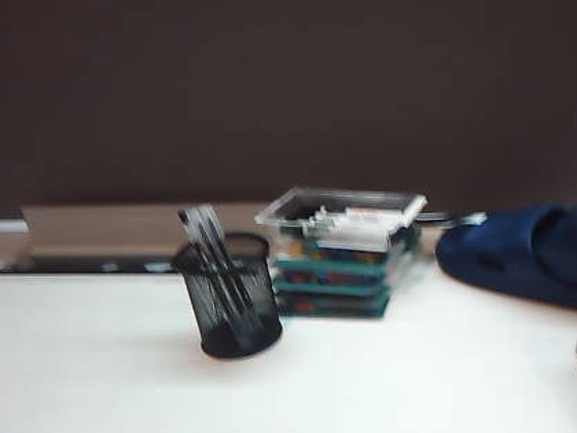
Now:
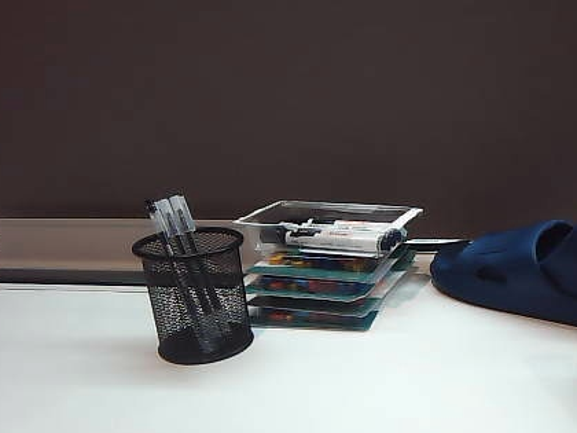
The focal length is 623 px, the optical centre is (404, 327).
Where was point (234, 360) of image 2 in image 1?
[266, 354]
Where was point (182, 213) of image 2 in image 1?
[211, 223]
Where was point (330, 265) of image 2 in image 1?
[345, 257]
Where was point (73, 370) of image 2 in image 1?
[129, 368]
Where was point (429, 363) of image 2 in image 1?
[438, 353]
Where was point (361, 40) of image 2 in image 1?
[362, 32]
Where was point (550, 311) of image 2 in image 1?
[544, 295]
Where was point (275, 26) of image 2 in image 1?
[278, 20]
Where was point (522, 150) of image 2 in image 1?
[519, 132]
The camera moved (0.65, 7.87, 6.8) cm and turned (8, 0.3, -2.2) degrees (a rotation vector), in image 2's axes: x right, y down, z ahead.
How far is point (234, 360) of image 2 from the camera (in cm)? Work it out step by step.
Match in image 1: (266, 354)
Lens distortion: small
With the camera's turn undone = (266, 354) rotated by (-8, -0.3, 2.2) degrees = (258, 437)
Disparity in y = 437 - 360 = 77 px
Pixels from centre = 437 - 327 = 110 px
Depth = (focal length * move down - pixels from centre * move ahead) / disparity = (623 * 7.87 - 110 * 6.8) / 77 = (4903.01 - 748) / 77 = 4155.01 / 77 = 54.0 cm
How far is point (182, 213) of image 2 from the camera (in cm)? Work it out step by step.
Match in image 1: (211, 223)
Lens distortion: small
With the camera's turn undone = (211, 223) rotated by (-8, -0.3, 2.2) degrees = (213, 304)
Disparity in y = 304 - 213 = 91 px
Pixels from centre = 304 - 327 = -23 px
Depth = (focal length * move down - pixels from centre * move ahead) / disparity = (623 * 7.87 - (-23) * 6.8) / 91 = (4903.01 - (-156.4)) / 91 = 5059.41 / 91 = 55.6 cm
